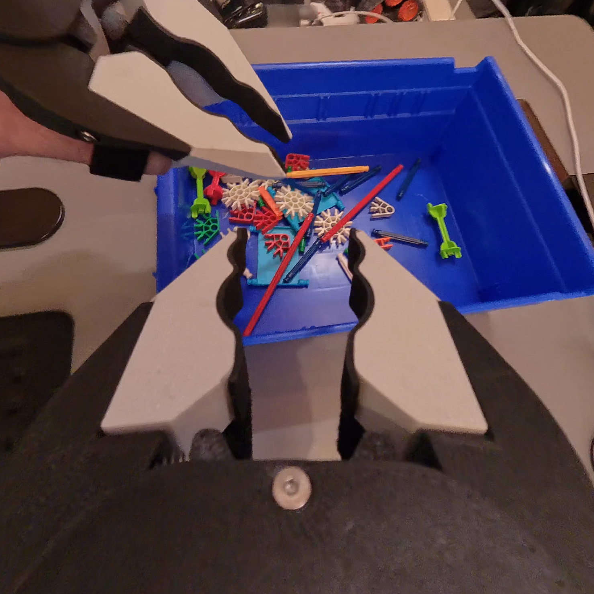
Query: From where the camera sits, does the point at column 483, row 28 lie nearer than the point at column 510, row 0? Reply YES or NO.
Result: YES
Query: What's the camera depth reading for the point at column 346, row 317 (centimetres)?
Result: 29.2 centimeters
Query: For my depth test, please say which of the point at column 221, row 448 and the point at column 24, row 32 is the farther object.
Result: the point at column 24, row 32
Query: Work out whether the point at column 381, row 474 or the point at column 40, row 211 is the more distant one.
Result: the point at column 40, row 211
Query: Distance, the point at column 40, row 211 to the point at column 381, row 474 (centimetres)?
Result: 36.5 centimeters
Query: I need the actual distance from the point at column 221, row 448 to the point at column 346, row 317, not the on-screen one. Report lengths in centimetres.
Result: 23.8 centimeters
